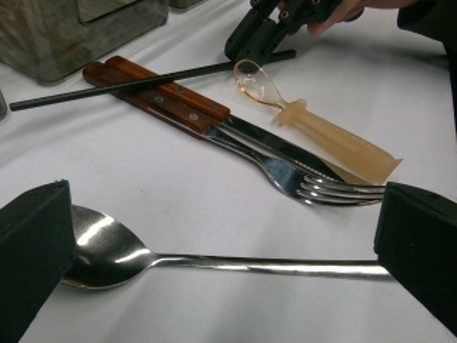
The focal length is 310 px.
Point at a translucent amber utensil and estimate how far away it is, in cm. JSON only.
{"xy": [370, 162], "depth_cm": 18.4}
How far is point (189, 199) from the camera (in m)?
0.165
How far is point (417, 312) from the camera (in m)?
0.140
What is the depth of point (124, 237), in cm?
13.8
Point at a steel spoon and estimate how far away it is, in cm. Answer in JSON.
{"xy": [116, 257], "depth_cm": 13.2}
